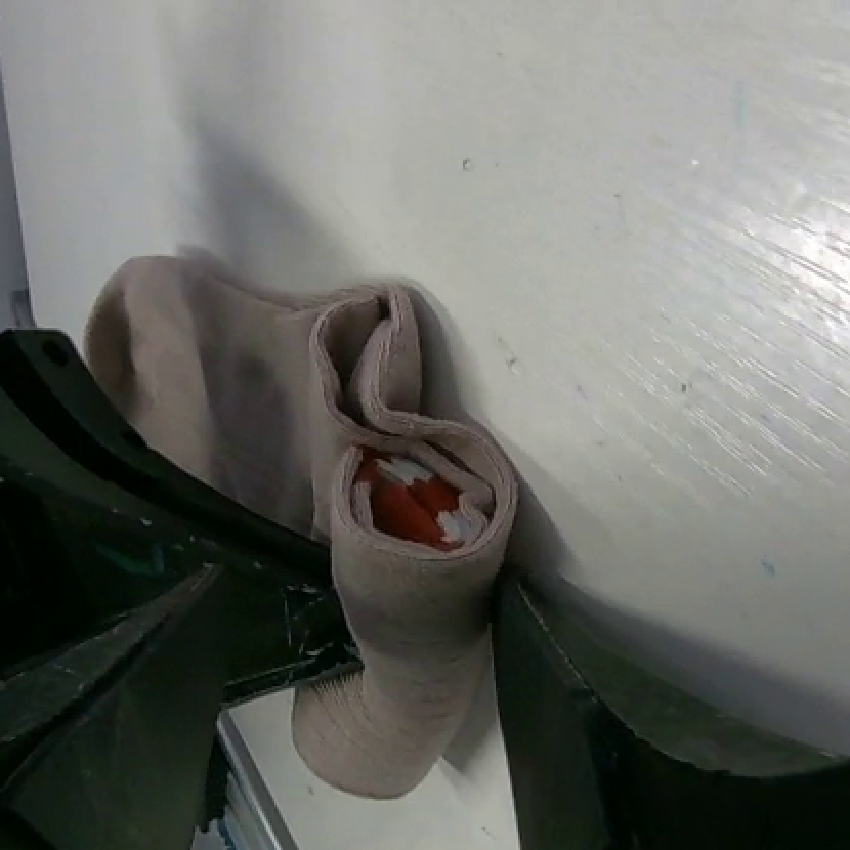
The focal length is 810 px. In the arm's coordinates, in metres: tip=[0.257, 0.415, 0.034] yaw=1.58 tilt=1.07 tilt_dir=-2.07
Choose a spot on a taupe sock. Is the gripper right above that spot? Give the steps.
Taupe sock: pixel (261, 390)
Going straight down, the gripper lands at: (464, 553)
Gap right in the image ≈ -0.076 m
Gap up in the image ≈ 0.015 m
Image right, in the arm's axes = (cos(yaw), sin(yaw)) = (cos(1.58), sin(1.58)) = (-0.009, 1.000)
Image up, in the arm's axes = (-sin(yaw), cos(yaw)) = (-1.000, -0.009)
Move = gap right · image right + gap up · image up = -0.076 · (-0.009, 1.000) + 0.015 · (-1.000, -0.009) = (-0.014, -0.076) m
New position = tip + move = (0.257, 0.415) + (-0.014, -0.076) = (0.243, 0.339) m
Distance to move = √((-0.014)² + (-0.076)²) = 0.077 m
Lined up (within 0.02 m)? 0.077 ≥ 0.02, so no
